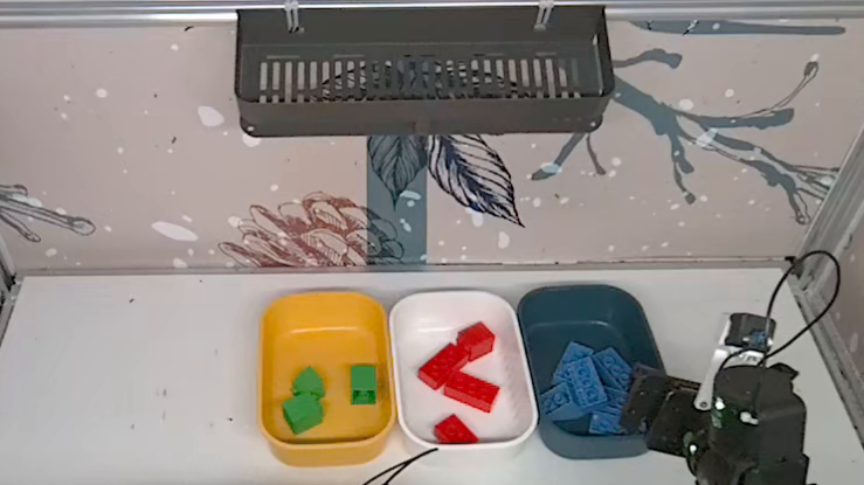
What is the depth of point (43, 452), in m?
1.047
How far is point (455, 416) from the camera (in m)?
1.046
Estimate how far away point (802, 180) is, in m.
1.172
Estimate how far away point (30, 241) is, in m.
1.237
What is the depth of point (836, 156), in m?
1.136
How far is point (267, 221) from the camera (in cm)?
122.2
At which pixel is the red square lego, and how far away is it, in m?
(476, 340), 1.115 m
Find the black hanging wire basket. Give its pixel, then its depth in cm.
(536, 81), 107.8 cm
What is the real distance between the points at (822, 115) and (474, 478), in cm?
64.3
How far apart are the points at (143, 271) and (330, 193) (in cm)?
31.5
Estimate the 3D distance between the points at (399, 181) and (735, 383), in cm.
61.9
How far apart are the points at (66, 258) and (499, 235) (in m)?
0.643
